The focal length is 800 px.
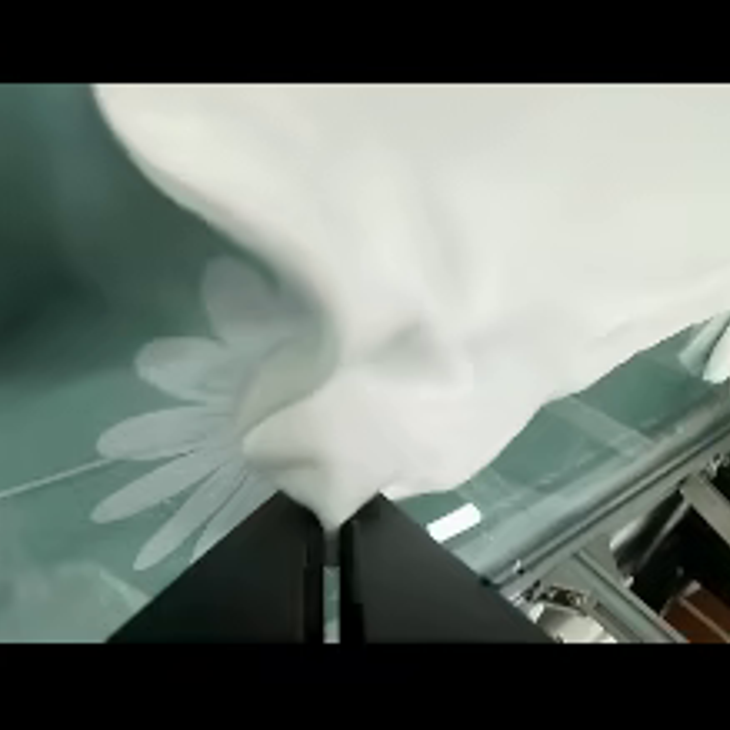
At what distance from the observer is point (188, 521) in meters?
0.208

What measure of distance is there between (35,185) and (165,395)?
6.1cm

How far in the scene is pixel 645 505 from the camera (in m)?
0.559

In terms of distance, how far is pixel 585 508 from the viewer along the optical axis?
50.0 cm

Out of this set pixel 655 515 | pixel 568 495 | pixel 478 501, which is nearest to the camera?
pixel 478 501

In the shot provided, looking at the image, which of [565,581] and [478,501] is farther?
[565,581]

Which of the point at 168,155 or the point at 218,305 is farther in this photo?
the point at 218,305

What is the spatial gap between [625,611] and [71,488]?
1.261 feet

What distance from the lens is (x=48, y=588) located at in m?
0.185

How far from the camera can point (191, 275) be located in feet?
0.505

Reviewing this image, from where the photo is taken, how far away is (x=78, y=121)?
11.9 cm

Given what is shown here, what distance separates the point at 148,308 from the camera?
0.498 feet

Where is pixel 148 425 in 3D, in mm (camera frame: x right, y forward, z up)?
(-47, 174, -13)

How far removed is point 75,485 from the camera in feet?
0.557

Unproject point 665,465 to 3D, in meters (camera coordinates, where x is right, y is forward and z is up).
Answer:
(0.215, 0.579, -0.072)

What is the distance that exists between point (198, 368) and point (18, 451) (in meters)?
0.040

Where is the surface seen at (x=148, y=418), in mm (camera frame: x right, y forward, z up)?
(-47, 172, -12)

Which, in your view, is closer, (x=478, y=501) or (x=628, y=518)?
(x=478, y=501)

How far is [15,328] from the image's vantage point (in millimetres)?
135

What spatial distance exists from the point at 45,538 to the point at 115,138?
0.309ft

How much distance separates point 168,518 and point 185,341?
0.059 metres

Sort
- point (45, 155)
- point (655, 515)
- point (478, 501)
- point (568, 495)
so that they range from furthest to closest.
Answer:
point (655, 515), point (568, 495), point (478, 501), point (45, 155)

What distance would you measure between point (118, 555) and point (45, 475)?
0.043 metres
